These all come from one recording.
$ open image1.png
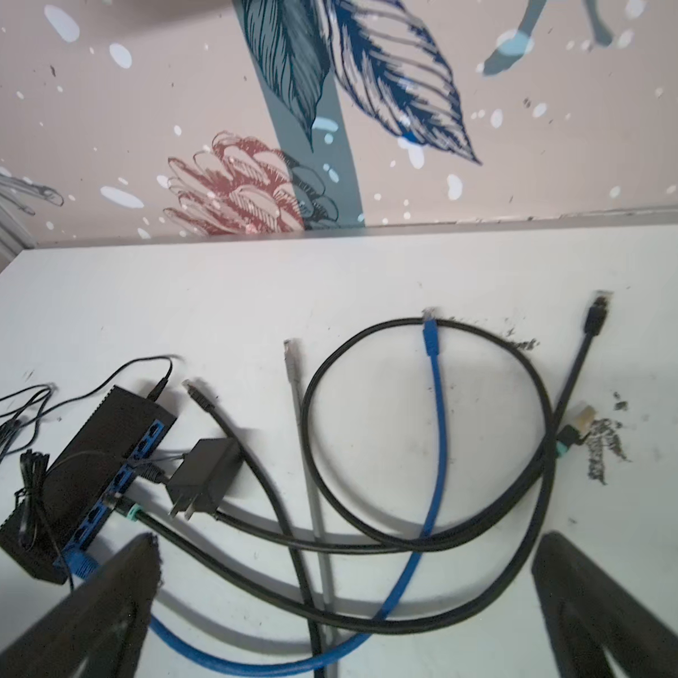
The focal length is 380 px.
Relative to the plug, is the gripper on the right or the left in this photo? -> right
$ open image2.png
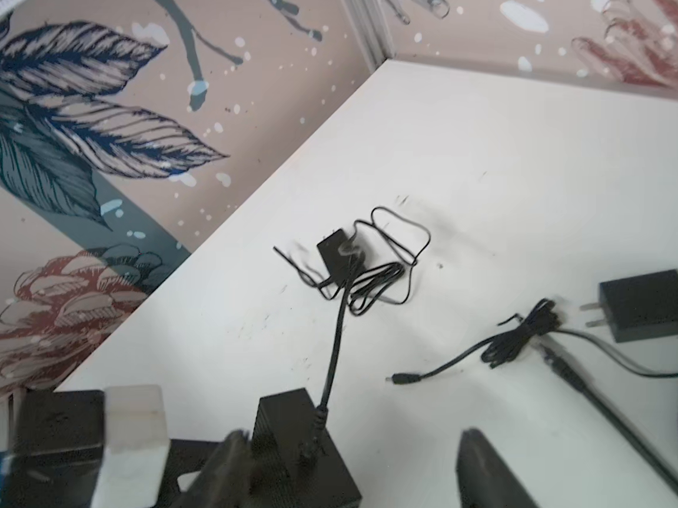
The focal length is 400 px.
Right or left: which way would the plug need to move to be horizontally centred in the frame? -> left
